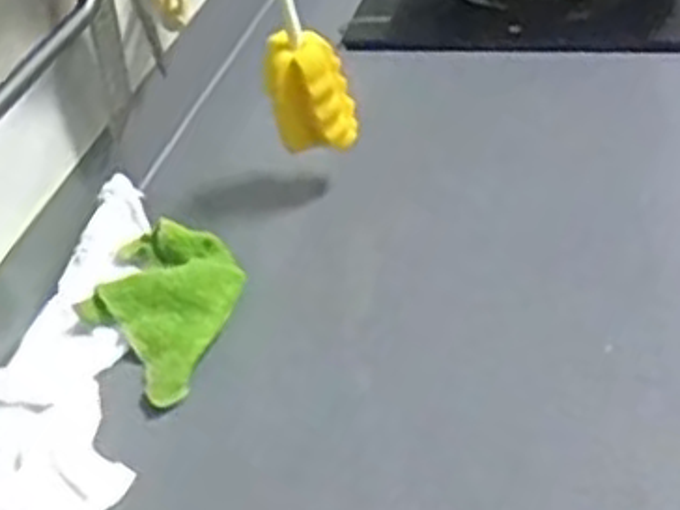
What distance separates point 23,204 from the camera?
76.3 centimetres

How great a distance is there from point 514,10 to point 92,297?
48.7cm

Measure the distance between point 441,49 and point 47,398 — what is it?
500 mm

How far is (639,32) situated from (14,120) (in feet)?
1.91

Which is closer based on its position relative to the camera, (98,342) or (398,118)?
(98,342)

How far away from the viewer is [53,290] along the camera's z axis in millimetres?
779

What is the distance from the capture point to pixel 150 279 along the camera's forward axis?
754mm

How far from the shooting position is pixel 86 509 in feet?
2.12

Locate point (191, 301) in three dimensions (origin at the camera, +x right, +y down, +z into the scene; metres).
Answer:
(-0.097, 0.030, 0.746)

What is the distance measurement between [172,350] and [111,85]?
0.659 feet

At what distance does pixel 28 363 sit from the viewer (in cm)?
74.6

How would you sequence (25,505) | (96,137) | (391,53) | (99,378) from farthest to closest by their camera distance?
(391,53) > (96,137) > (99,378) > (25,505)

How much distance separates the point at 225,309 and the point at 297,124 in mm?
146

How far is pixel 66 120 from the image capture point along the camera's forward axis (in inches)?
30.85

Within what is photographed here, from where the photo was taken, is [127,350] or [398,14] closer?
[127,350]

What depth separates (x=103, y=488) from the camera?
65.2 cm

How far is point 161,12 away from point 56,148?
4.94 inches

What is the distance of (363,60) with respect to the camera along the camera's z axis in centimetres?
94.9

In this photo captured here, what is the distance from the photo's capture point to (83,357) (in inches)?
29.40

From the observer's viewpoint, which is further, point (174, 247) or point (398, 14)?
point (398, 14)

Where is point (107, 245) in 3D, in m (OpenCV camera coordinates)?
(-0.162, -0.007, 0.799)

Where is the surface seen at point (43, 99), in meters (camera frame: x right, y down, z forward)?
(-0.199, -0.105, 0.765)

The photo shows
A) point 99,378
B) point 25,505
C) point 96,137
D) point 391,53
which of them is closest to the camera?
point 25,505
